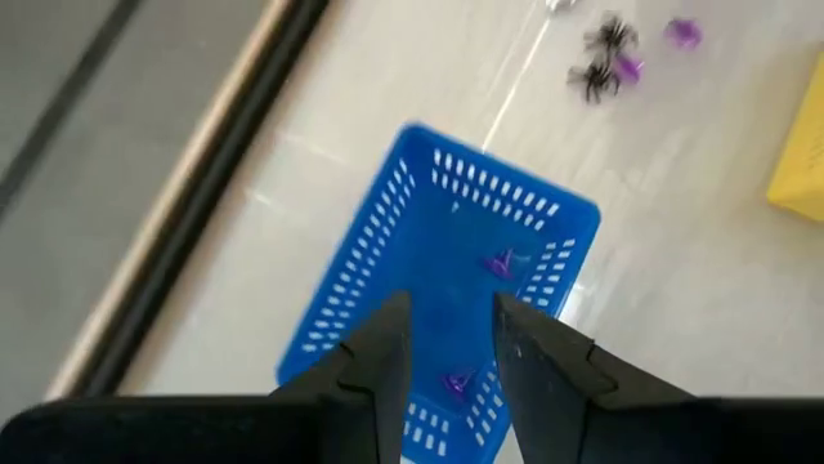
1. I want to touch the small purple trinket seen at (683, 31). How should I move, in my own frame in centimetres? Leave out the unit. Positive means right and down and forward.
(17.1, -9.1, 21.6)
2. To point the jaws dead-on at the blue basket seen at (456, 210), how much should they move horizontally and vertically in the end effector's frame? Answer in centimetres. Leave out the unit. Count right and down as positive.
(1.6, 2.1)
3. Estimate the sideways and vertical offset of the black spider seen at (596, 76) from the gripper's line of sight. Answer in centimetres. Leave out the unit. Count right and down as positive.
(11.2, -6.1)
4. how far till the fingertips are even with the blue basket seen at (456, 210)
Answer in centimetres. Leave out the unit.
16.3
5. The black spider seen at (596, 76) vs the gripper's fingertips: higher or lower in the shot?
higher
